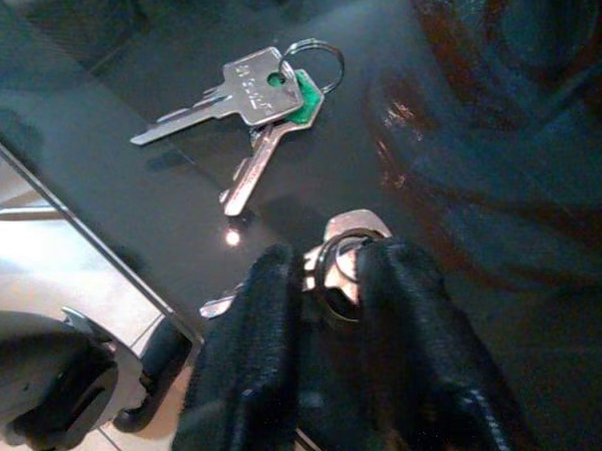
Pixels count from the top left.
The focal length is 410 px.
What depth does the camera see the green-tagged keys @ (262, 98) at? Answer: The green-tagged keys @ (262, 98) sits about 0.116 m away.
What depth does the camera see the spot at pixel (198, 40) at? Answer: The spot at pixel (198, 40) sits about 0.135 m away.
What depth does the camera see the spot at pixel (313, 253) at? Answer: The spot at pixel (313, 253) sits about 0.112 m away.
